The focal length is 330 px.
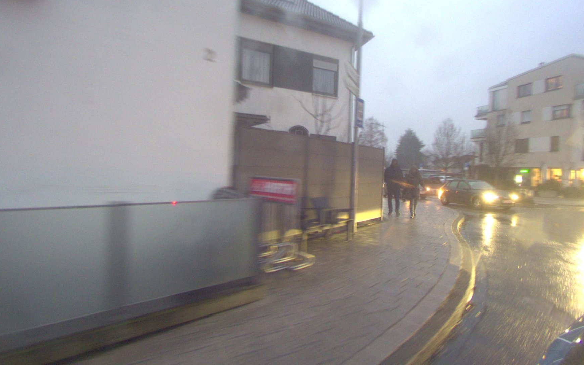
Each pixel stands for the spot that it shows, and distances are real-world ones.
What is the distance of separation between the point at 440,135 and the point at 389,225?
3700 centimetres

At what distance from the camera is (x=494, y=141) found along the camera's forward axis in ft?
112

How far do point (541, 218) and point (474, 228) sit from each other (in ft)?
17.2

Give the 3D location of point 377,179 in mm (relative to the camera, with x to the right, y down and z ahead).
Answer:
(2326, -65, 9029)

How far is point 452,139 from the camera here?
41.6 m

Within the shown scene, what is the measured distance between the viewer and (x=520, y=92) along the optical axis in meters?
38.1

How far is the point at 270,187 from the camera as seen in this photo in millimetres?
4906

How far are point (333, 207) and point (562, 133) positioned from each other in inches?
1483

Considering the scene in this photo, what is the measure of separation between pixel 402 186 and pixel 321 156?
451cm

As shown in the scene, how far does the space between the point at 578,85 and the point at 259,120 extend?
37118mm

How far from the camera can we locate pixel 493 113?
41471mm

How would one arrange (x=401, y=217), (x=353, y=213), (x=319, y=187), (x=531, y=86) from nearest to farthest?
(x=319, y=187) → (x=353, y=213) → (x=401, y=217) → (x=531, y=86)

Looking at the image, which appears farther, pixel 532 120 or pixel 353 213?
pixel 532 120

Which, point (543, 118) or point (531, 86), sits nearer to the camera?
point (543, 118)

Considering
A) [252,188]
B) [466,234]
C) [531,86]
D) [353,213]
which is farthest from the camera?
[531,86]

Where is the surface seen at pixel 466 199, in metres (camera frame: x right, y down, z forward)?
(8.82, 0.82, 16.74)

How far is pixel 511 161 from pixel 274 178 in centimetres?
3609

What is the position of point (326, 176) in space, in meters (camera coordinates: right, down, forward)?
(0.74, -0.11, 7.12)

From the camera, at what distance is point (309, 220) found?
20.3ft

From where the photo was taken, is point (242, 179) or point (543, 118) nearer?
point (242, 179)

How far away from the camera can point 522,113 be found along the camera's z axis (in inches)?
1484

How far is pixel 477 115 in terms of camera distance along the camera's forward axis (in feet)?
146

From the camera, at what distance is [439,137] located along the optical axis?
39.8 m
